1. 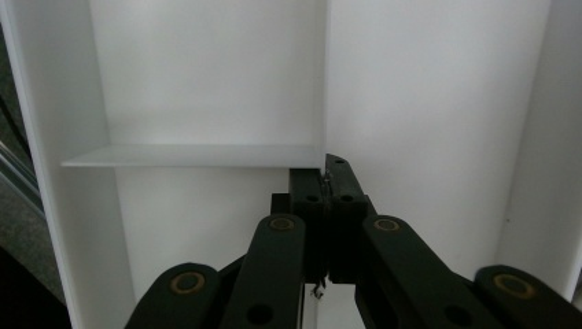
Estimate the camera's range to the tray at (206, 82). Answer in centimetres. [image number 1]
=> 16.5 cm
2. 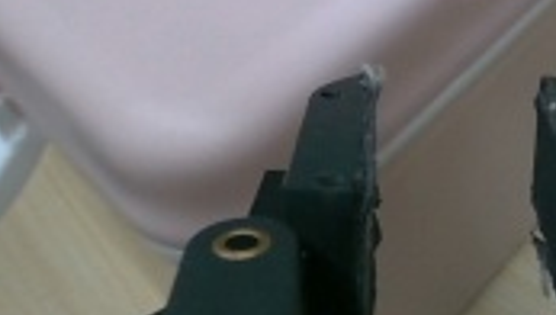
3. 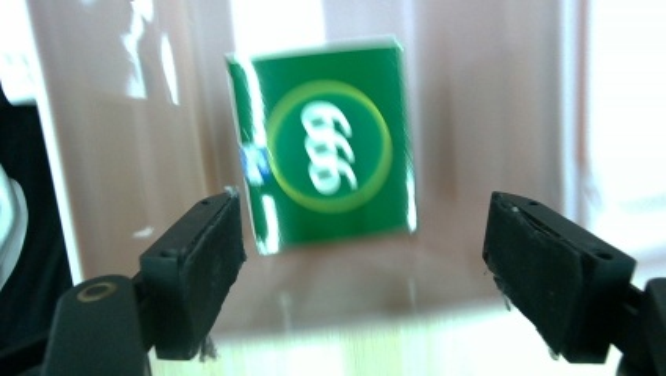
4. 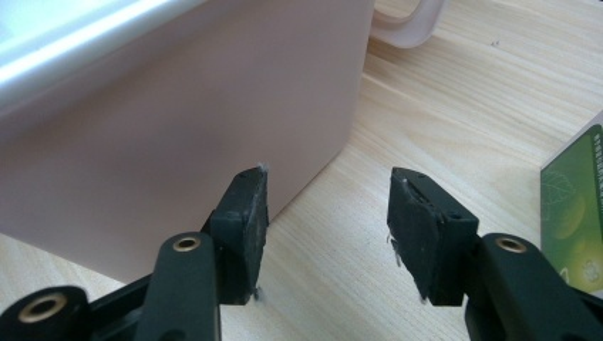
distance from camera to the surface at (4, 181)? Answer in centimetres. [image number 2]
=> 20.1 cm
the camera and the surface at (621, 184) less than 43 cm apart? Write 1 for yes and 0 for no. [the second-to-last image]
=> 1
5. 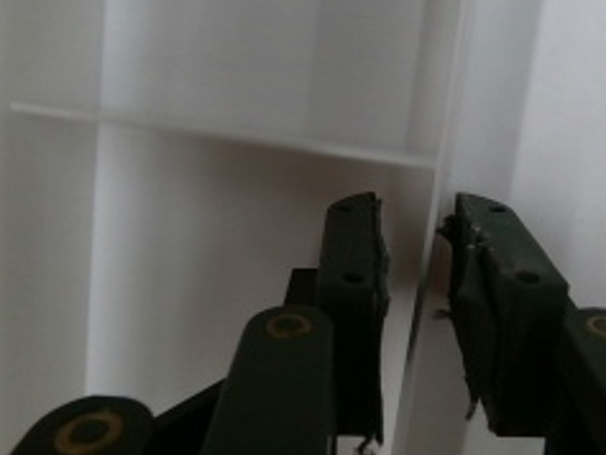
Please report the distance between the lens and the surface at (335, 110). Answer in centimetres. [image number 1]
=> 16.6 cm
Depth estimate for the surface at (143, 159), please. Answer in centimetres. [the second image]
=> 13.0 cm
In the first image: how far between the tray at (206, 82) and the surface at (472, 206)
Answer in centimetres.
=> 17.2 cm
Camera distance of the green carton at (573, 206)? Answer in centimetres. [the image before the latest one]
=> 14.4 cm
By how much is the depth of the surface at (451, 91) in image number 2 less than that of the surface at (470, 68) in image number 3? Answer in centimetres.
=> 6.5 cm
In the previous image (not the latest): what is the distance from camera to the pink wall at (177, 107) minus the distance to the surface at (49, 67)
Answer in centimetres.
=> 2.7 cm
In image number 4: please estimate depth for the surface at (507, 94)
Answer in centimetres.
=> 22.0 cm
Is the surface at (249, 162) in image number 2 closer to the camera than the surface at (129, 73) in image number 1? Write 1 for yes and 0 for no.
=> 1
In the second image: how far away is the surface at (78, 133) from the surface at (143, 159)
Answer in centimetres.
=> 2.1 cm
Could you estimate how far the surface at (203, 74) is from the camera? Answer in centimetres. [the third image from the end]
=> 20.8 cm
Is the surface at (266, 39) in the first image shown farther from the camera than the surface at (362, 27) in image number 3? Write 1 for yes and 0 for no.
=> 0
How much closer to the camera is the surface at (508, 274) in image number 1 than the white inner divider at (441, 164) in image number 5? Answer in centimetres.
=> 8.3 cm
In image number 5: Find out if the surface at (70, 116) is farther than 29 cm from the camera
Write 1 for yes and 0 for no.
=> 0
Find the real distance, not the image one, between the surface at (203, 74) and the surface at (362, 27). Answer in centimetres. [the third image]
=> 10.2 cm
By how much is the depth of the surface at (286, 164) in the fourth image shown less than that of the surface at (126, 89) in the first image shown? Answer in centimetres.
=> 2.3 cm
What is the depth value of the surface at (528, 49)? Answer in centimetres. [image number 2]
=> 16.5 cm
